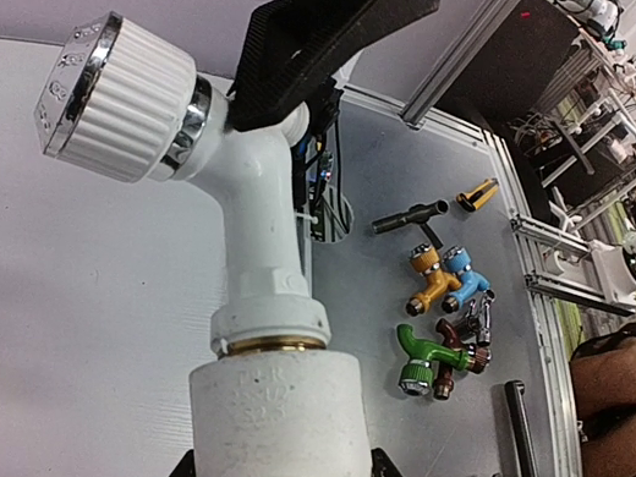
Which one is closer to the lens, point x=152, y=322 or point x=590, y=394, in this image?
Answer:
Point x=152, y=322
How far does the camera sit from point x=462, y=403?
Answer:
About 50.6 cm
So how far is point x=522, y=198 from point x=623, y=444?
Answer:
About 52.9 cm
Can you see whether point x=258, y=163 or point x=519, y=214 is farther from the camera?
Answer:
Point x=519, y=214
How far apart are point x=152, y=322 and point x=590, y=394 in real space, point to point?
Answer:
About 72.6 cm
